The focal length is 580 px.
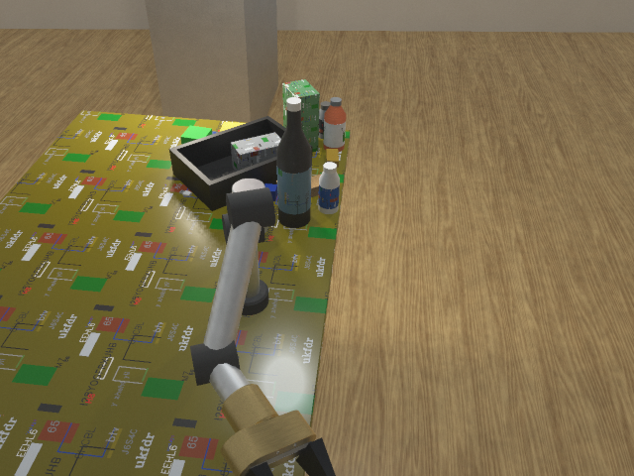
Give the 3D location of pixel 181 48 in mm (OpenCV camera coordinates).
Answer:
(-623, -873, 2672)

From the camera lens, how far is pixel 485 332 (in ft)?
6.899

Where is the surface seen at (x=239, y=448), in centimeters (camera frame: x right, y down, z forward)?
(-10.0, 27.2, 74.9)

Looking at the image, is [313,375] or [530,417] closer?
[313,375]

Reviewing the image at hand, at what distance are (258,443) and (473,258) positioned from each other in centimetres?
182.0

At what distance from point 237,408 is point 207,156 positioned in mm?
867

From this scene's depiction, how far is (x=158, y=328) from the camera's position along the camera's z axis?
1.098 m

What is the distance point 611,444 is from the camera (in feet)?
5.795

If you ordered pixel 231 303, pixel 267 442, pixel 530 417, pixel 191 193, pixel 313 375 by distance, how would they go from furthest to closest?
pixel 530 417 > pixel 191 193 > pixel 313 375 > pixel 231 303 > pixel 267 442

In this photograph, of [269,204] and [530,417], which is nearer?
[269,204]

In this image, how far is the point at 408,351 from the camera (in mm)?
2028

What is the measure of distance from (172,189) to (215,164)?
5.84 inches

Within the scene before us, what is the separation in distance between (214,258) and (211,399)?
1.179 feet

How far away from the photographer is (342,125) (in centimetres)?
155.6

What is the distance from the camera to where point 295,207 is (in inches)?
51.29

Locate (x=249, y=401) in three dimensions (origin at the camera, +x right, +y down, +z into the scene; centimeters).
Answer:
(-9.5, 22.7, 81.0)

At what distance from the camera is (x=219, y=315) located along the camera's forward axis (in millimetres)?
865

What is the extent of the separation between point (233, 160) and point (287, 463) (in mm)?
832

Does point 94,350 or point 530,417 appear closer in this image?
point 94,350

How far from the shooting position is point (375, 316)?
2.151 meters

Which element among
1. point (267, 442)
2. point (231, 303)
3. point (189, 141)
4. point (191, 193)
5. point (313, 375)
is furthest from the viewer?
point (189, 141)

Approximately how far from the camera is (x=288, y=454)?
2.605 feet

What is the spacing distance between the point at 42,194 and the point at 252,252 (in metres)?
0.795
